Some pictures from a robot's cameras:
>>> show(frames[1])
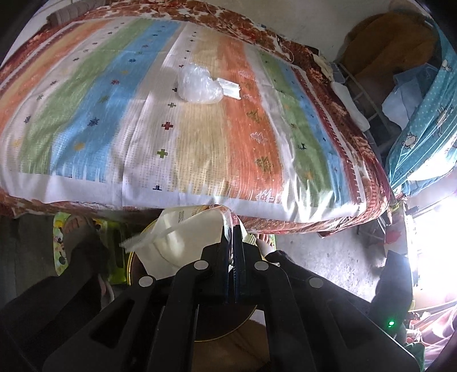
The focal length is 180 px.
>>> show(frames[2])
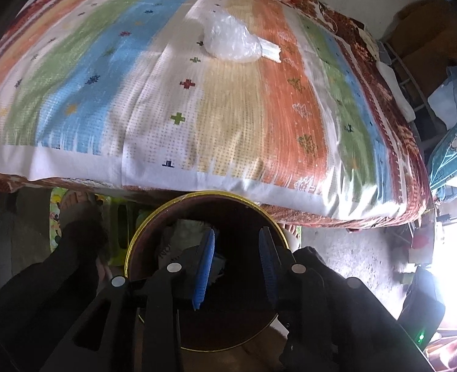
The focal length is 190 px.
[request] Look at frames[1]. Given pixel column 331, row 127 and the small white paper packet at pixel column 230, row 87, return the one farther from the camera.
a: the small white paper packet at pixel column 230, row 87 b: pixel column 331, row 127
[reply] b
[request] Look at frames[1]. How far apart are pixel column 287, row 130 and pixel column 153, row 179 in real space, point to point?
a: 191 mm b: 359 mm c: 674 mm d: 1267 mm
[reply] b
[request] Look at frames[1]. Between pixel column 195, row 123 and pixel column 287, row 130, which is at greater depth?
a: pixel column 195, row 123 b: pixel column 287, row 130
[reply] b
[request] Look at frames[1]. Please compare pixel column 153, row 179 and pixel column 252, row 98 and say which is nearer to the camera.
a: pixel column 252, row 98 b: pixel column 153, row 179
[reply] b
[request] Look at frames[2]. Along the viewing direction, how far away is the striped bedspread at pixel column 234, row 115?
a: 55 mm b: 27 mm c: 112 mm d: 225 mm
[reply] d
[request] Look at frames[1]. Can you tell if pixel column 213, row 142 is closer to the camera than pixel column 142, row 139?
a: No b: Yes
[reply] a
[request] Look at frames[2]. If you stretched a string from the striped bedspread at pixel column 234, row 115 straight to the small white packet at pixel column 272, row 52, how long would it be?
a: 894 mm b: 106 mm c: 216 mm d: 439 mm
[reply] c
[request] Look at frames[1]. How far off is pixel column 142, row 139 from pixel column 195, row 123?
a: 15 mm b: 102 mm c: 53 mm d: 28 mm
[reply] b
